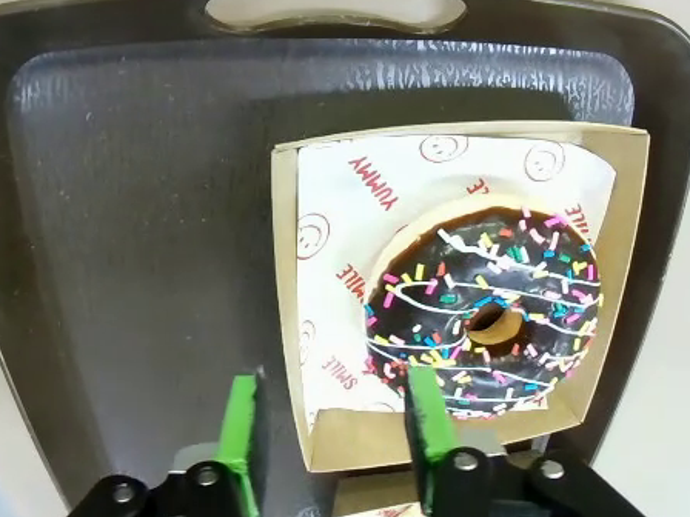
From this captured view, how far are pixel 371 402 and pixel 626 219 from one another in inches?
4.97

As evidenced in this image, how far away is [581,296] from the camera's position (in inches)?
7.65

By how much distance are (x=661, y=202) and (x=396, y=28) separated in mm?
130

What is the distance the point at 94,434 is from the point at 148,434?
30mm

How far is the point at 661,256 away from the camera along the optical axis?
21.2 centimetres

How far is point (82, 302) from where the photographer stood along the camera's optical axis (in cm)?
22.2

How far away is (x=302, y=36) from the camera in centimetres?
18.0

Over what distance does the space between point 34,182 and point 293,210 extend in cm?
10.8

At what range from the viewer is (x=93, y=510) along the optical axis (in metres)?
0.088

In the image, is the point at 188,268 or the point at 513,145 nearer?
the point at 513,145

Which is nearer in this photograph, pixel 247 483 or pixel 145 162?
pixel 247 483

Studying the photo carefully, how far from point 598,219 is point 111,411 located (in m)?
0.237

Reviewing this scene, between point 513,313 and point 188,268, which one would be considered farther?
point 188,268

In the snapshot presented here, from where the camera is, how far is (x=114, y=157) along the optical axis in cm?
19.4

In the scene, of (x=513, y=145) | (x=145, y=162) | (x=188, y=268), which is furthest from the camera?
(x=188, y=268)

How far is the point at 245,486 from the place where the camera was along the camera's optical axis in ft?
0.333

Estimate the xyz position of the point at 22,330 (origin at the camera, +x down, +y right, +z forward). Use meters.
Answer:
(0.032, -0.138, 0.211)

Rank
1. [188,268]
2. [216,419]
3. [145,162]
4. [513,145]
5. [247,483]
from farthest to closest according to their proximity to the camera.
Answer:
[216,419], [188,268], [145,162], [513,145], [247,483]

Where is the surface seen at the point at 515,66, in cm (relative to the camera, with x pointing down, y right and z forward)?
(-7.1, 6.4, 19.2)

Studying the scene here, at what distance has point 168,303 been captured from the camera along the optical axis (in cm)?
22.5

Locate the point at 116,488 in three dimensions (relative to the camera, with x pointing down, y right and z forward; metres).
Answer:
(0.044, -0.043, 0.094)

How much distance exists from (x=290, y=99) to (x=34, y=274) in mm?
131

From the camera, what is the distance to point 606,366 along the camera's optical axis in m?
0.250
